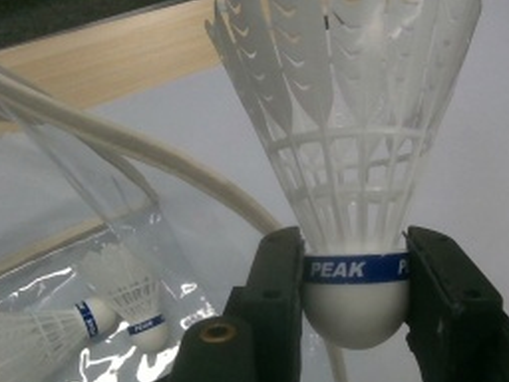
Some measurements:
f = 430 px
- the white shuttlecock at (118, 275) physical width: 3.4cm.
- the white shuttlecock at (118, 275) span: 8.6cm.
